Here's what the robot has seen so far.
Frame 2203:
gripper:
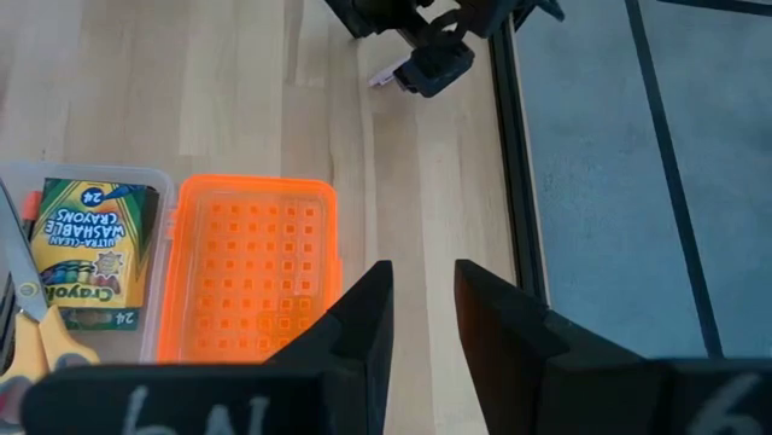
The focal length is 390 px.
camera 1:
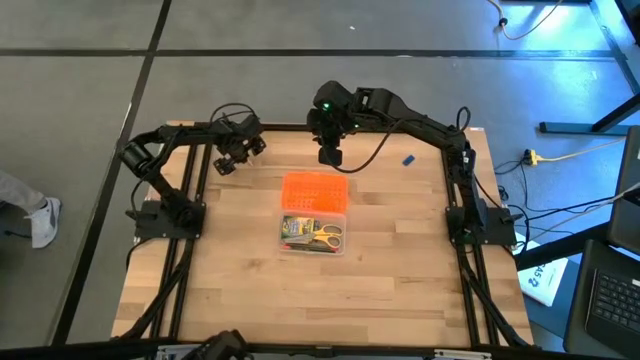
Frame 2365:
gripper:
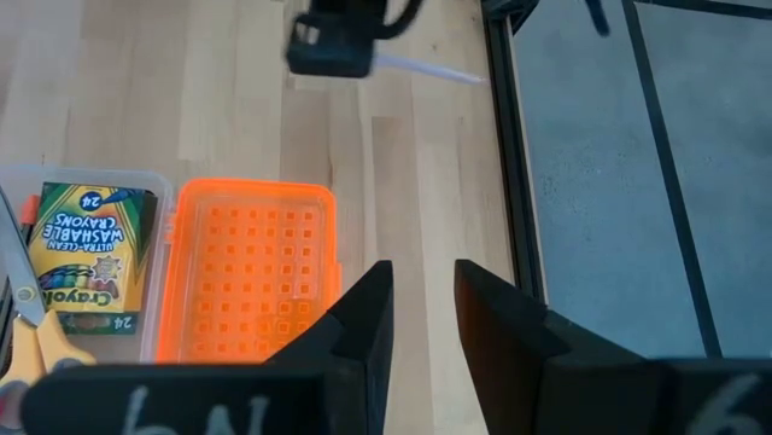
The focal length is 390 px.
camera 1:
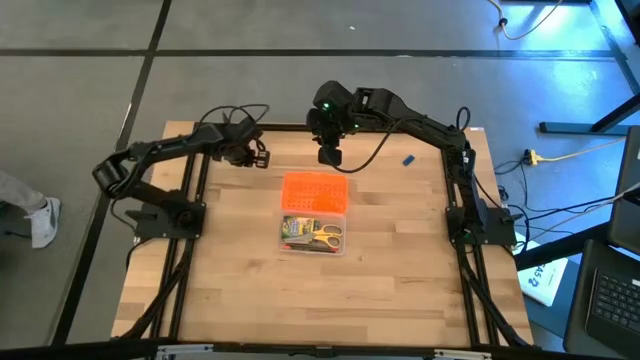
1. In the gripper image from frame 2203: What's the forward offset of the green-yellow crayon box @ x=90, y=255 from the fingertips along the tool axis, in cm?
16.7
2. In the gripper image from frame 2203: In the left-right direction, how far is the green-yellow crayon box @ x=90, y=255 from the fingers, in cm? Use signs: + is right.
-23.1
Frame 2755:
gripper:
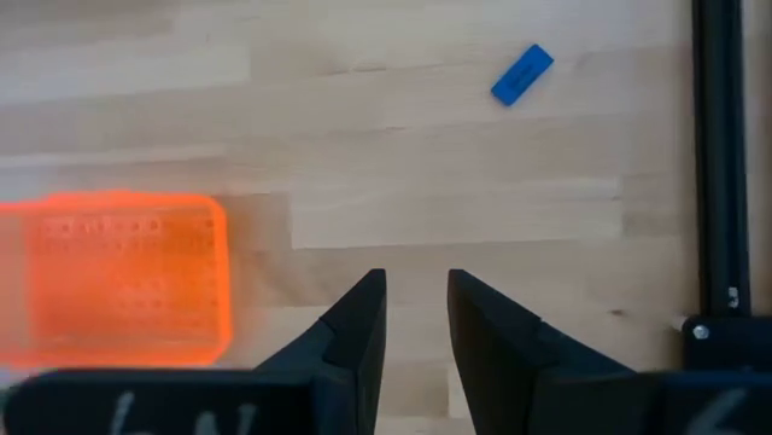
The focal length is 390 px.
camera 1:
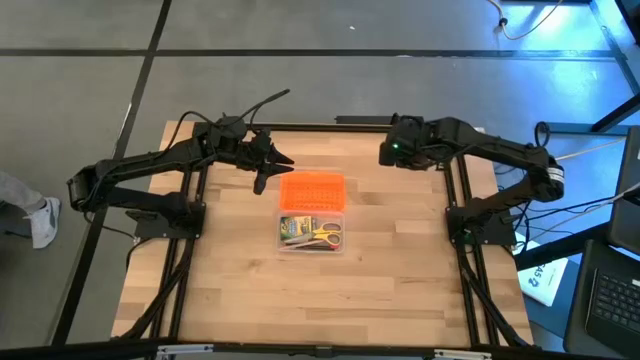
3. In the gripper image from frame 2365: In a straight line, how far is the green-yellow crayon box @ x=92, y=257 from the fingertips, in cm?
29.4
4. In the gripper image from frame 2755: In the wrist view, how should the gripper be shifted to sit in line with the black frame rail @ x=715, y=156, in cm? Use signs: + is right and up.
[22.2, 0.1]
